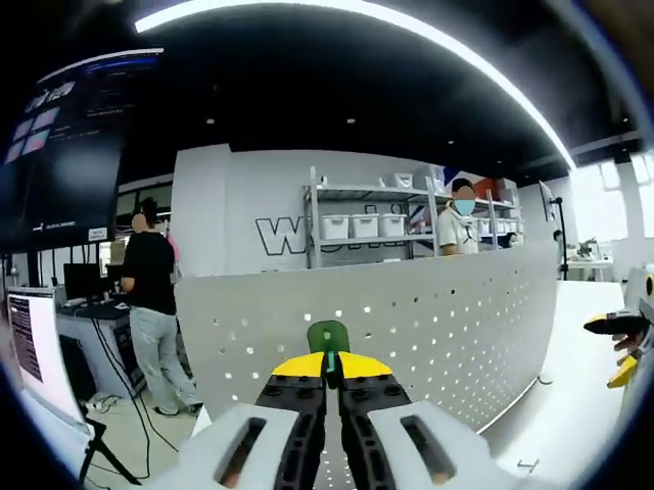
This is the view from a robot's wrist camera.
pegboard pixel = <429, 327>
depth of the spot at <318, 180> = 2.75m
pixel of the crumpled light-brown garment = Crumpled light-brown garment not visible
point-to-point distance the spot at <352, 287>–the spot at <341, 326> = 0.06m
